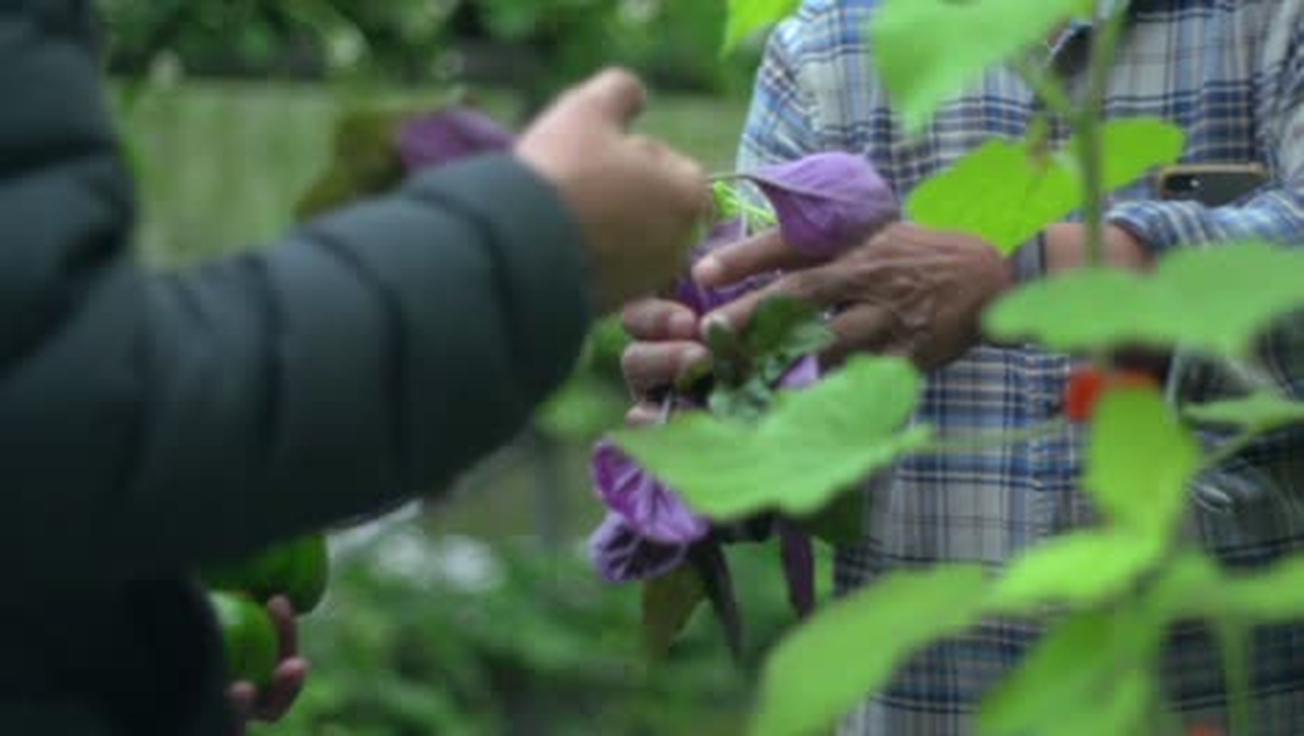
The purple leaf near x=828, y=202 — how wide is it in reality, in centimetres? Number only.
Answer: 5.2
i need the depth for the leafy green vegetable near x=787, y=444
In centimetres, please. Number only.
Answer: 156.4
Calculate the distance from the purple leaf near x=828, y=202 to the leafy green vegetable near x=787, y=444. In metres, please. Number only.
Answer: 0.279
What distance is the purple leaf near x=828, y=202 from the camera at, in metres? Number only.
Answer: 1.816
